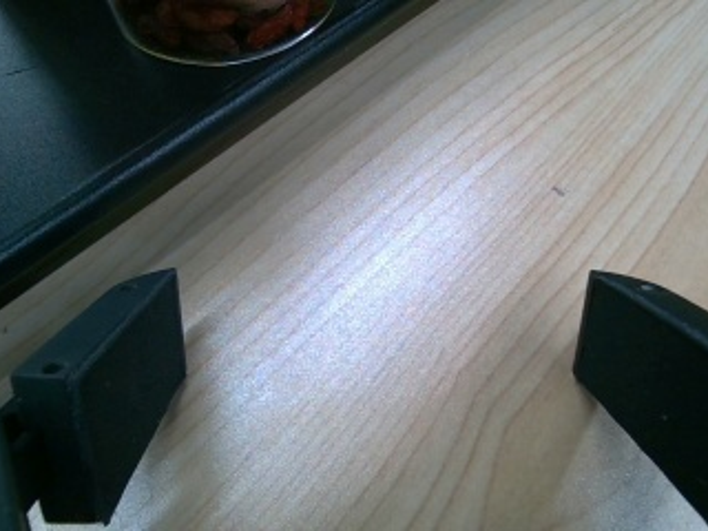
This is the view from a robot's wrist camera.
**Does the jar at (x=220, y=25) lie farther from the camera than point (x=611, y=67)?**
nope

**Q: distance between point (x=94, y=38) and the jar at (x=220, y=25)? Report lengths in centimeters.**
About 4.3 cm.

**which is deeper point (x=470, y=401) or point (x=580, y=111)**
Point (x=580, y=111) is further.

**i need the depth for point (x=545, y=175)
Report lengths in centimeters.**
Roughly 12.7 cm from the viewpoint.

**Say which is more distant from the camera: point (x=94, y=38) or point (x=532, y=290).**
I'd go with point (x=94, y=38).

